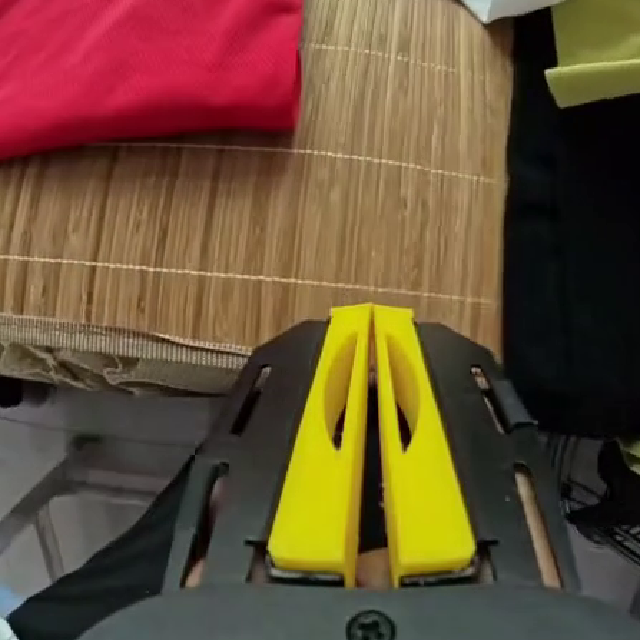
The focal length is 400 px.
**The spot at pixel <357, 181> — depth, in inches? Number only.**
8.4

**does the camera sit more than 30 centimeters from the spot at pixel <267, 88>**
no

